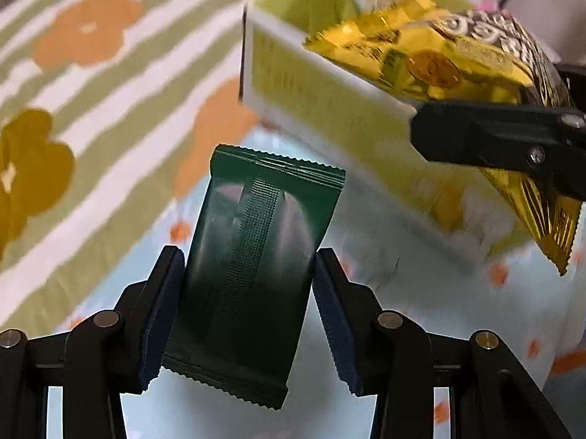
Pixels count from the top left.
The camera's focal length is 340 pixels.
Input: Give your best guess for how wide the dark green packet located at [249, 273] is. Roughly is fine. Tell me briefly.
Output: 2 inches
